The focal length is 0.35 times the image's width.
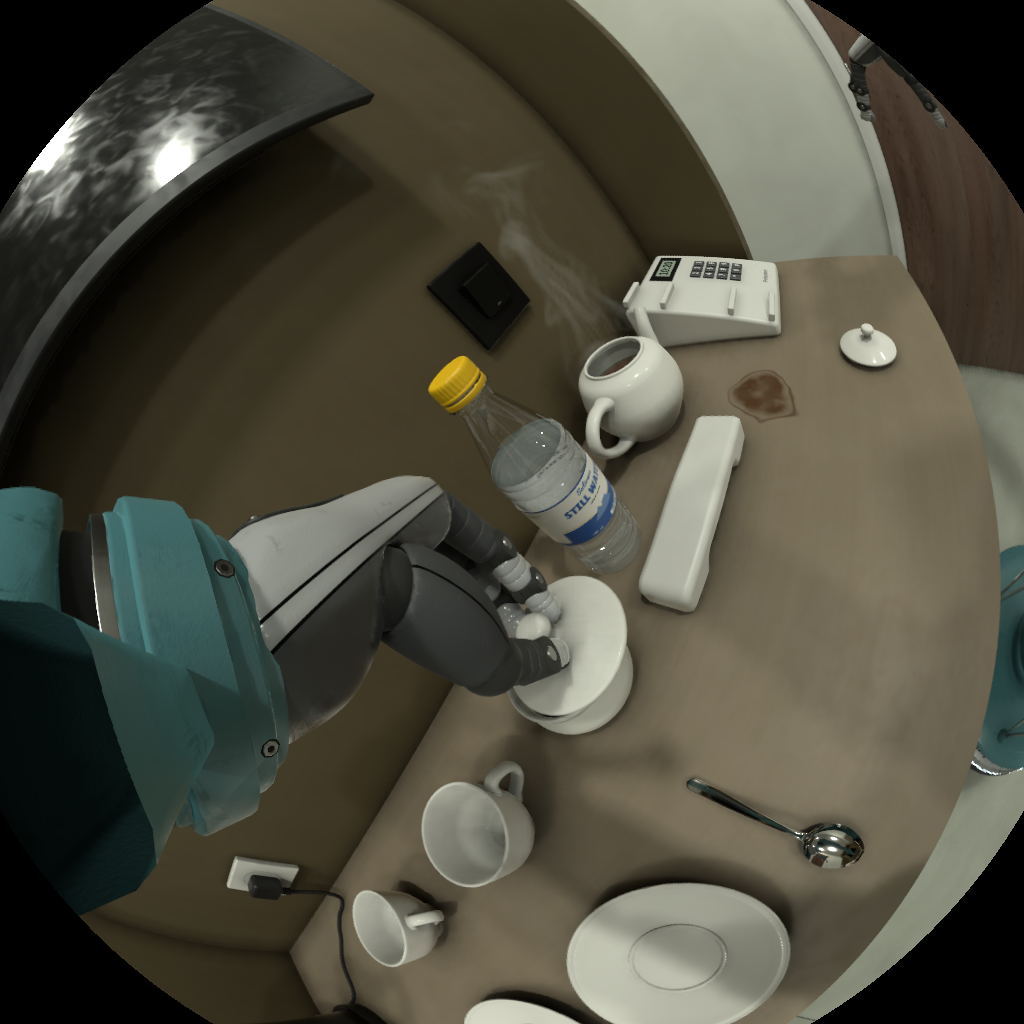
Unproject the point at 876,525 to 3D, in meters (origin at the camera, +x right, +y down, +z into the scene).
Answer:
(0.266, 0.010, 0.163)

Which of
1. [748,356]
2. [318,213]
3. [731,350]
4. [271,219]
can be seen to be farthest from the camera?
[731,350]

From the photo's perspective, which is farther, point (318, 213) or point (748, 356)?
point (748, 356)

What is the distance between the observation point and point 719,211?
34.8 cm

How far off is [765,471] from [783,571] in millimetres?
94

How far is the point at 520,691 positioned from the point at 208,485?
252 millimetres

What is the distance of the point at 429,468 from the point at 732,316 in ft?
1.276

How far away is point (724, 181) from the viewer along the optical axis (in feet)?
2.108

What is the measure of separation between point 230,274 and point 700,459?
407mm

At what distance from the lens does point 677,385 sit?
308 mm

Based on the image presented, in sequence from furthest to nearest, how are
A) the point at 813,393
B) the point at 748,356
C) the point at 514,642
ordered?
the point at 748,356 > the point at 813,393 > the point at 514,642

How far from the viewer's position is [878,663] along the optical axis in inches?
4.88

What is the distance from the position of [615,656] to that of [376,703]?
0.853 feet

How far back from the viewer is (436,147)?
0.796 feet

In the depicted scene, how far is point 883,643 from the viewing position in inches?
5.01

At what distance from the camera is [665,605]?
0.825 feet

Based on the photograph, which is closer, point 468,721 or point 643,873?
point 643,873

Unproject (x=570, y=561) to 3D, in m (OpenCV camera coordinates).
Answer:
(0.058, 0.049, 0.347)

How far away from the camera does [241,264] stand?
0.172 metres

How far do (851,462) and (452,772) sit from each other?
1.500ft

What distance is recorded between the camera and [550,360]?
384 mm

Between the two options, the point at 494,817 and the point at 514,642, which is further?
the point at 494,817

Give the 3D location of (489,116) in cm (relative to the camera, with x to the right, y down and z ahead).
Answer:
(-3.0, -53.4, 26.7)
